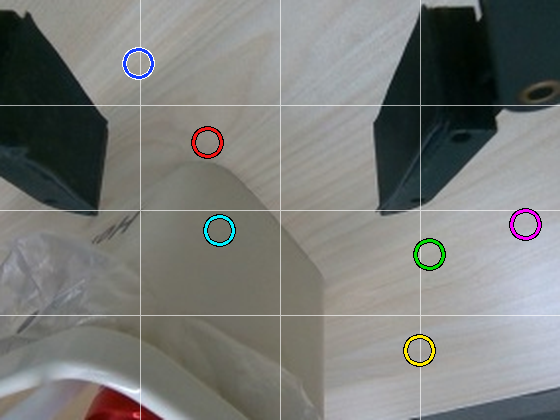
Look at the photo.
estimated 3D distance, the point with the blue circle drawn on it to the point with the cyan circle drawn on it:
10.0 cm
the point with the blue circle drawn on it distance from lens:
22.9 cm
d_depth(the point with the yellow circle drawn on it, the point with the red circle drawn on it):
9.0 cm
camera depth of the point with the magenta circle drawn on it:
25.7 cm
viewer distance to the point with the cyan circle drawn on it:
22.4 cm
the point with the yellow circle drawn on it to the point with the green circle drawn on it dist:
10.5 cm
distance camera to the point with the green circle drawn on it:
28.0 cm
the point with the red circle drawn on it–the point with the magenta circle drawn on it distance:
19.6 cm
